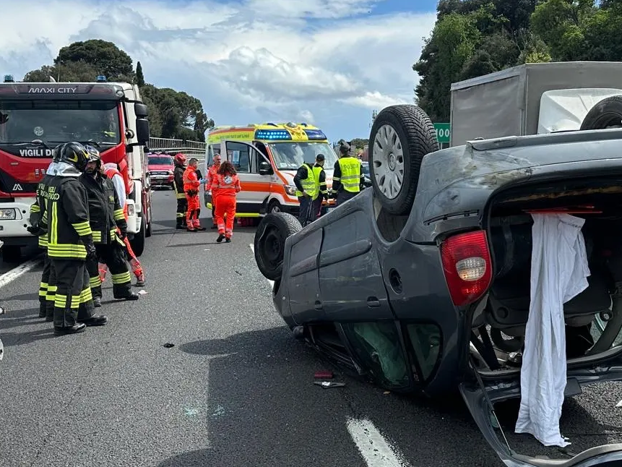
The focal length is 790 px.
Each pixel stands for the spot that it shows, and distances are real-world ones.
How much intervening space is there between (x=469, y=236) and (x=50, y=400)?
336 cm

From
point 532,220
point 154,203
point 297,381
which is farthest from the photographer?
point 154,203

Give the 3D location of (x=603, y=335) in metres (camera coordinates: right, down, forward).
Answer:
(1.77, 0.62, 4.69)

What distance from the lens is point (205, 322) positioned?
806 centimetres

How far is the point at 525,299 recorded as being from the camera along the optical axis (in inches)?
182

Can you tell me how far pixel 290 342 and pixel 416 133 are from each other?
129 inches

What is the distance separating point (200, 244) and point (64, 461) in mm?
11771

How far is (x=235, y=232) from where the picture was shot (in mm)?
18728

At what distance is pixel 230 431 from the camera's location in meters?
4.70

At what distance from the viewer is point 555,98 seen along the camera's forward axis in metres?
10.5

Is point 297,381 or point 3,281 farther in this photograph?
point 3,281

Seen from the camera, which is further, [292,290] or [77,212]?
[77,212]

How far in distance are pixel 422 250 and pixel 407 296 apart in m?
0.37

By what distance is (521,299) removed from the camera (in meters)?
4.62

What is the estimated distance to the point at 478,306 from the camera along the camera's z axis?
396 cm

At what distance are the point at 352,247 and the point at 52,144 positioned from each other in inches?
340

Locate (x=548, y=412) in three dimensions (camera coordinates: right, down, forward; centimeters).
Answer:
(126, 95, 409)

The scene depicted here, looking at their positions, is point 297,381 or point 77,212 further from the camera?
point 77,212

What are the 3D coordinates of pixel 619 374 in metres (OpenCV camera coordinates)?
(1.79, 0.82, 4.49)

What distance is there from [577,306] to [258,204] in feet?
49.6

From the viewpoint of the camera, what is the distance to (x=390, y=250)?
439 cm

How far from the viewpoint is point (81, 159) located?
825 centimetres

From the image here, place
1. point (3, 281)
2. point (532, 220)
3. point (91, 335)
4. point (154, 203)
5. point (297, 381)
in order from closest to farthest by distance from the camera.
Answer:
point (532, 220), point (297, 381), point (91, 335), point (3, 281), point (154, 203)
